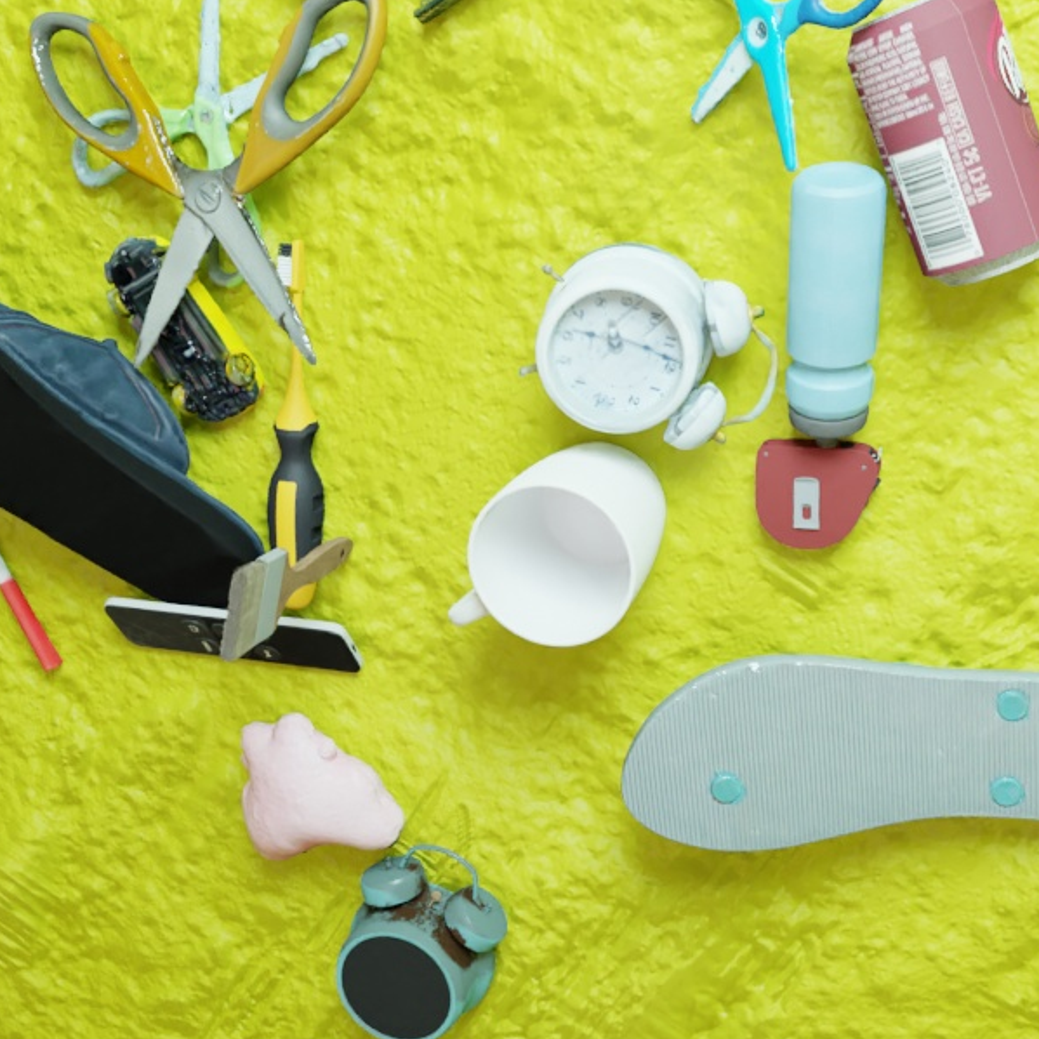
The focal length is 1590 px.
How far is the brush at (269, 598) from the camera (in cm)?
79.3
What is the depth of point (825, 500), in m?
0.752
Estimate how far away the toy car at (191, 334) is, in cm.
82.6
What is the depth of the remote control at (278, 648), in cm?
88.5
